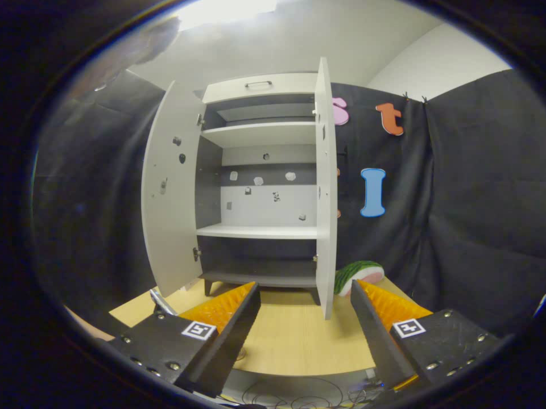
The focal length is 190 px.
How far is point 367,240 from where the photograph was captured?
3.071 ft

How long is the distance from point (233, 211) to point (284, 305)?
1.853ft

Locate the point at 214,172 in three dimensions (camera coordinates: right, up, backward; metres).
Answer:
(-0.287, 0.170, -0.835)

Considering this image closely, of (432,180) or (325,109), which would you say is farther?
(432,180)

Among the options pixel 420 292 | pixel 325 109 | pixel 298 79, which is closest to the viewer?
pixel 325 109

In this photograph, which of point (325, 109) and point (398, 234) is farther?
point (398, 234)

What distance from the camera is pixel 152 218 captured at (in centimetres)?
43.9

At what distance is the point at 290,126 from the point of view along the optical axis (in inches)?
24.84

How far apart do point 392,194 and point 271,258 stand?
0.816m

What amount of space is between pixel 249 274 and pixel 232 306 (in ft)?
2.267

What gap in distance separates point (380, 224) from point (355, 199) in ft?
0.782

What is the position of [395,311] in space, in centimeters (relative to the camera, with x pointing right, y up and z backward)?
(7.4, -7.8, -7.7)

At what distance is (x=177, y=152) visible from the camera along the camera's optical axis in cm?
53.8

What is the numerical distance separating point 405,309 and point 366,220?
96.4 cm

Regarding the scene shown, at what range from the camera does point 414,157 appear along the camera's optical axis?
33.50 inches

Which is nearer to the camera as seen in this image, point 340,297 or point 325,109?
point 325,109

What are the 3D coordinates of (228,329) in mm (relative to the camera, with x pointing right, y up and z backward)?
(-29, -78, -78)

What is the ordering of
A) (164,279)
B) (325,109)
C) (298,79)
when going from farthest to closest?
1. (298,79)
2. (164,279)
3. (325,109)

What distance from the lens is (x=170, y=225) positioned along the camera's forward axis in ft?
1.706

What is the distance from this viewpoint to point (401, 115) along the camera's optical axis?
2.796 ft

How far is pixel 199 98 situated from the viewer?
582 millimetres

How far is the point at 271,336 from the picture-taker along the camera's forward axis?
41.6cm

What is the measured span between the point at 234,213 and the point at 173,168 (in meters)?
0.460
